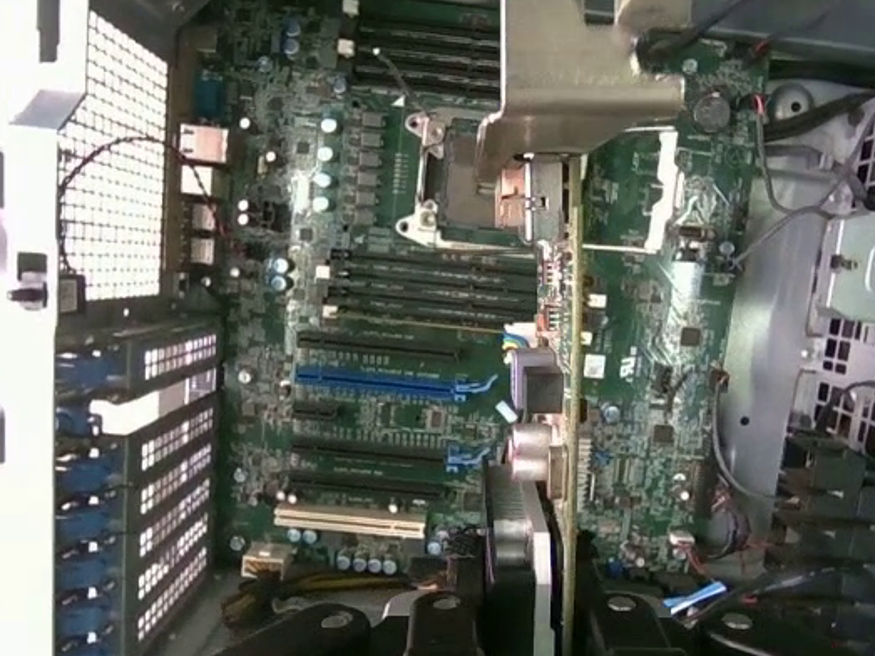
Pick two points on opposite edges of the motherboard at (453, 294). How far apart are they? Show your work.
Real span ≈ 29.6 cm
Endpoints: (193, 261), (724, 329)
Span in pixels = √((724 - 193)² + (329 - 261)²) = 535 px
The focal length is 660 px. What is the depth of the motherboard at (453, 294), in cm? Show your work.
Distance from the camera = focal length × real span / span in pixels = 660 × 29.6 / 535 = 36.5 cm
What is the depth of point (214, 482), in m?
0.377
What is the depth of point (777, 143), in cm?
37.7
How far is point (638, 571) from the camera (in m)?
0.390
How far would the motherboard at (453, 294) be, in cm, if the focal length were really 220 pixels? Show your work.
Distance from the camera = focal length × real span / span in pixels = 220 × 29.6 / 535 = 12.2 cm
